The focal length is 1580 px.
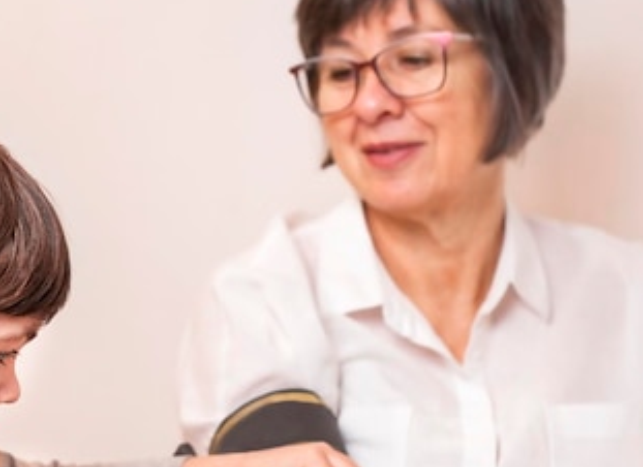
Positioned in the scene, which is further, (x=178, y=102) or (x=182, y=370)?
(x=178, y=102)

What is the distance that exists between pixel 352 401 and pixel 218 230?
625 mm

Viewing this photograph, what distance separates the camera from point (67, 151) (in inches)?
78.6

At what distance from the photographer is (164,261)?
2.06 m

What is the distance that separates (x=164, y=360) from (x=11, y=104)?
1.27 ft

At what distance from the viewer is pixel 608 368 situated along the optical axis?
157 centimetres

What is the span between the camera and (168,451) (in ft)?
6.73

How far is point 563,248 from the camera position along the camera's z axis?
1.64 m

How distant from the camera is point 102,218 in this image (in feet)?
6.64

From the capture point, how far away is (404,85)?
1.55 metres

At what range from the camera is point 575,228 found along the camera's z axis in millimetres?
1677

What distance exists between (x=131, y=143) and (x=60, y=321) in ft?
0.81

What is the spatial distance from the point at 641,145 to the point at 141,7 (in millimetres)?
670

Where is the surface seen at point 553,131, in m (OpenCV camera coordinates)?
(0.30, -0.13, 2.08)

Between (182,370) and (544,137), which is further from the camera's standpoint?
(544,137)

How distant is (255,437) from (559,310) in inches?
15.4

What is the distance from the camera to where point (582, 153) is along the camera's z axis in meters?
2.07

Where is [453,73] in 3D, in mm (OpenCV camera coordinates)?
(130, -157, 1562)

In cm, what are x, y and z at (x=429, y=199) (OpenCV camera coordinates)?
(10, -3, 155)

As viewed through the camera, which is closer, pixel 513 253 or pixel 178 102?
pixel 513 253

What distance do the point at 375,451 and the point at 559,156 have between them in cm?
73
